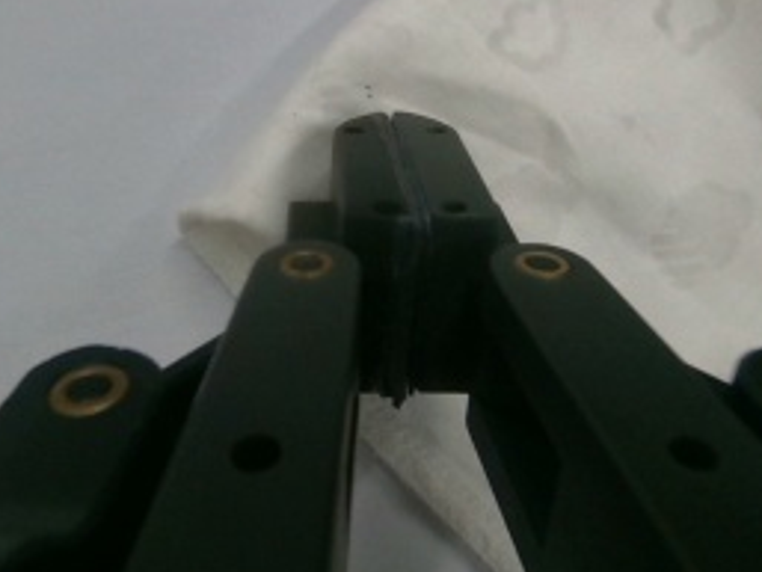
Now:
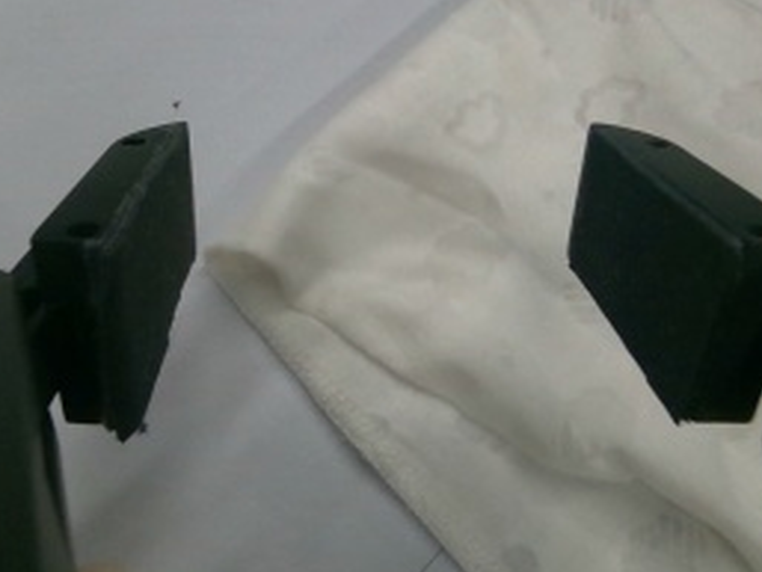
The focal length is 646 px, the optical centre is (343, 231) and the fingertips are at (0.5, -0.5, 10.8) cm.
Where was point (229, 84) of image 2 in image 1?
out of view
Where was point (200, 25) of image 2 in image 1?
out of view
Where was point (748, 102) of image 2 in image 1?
out of view
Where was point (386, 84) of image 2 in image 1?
out of view
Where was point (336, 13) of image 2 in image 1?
out of view
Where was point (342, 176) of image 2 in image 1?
[356, 109]
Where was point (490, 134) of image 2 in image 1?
[548, 46]
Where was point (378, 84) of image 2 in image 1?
out of view
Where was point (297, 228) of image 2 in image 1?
[299, 181]
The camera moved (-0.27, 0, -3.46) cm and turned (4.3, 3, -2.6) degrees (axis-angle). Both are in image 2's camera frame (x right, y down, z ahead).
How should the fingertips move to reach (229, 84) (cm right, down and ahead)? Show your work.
Same point in image 1: out of view, so can't triangulate
Estimated depth ≈ 15.7 cm
Right of the camera = (x - centre x) * depth / focal length = (229 - 343) * 15.7 / 646 = -2.8 cm
Down from the camera = (y - centre y) * depth / focal length = (84 - 231) * 15.7 / 646 = -3.6 cm
From the fingertips = (right, down, depth) - fingertips = (-2.8, -3.6, 15.7) - (0.5, -0.5, 10.8) = (-3.3, -3.1, 4.9) cm
Is that point where the fingertips would close? no
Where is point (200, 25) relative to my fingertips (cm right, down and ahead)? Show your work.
Same point in image 1: out of view, so can't triangulate
Estimated depth ≈ 16.2 cm
Right of the camera = (x - centre x) * depth / focal length = (200 - 343) * 16.2 / 646 = -3.6 cm
Down from the camera = (y - centre y) * depth / focal length = (25 - 231) * 16.2 / 646 = -5.2 cm
From the fingertips = (right, down, depth) - fingertips = (-3.6, -5.2, 16.2) - (0.5, -0.5, 10.8) = (-4.1, -4.7, 5.4) cm
Is that point where the fingertips would close? no
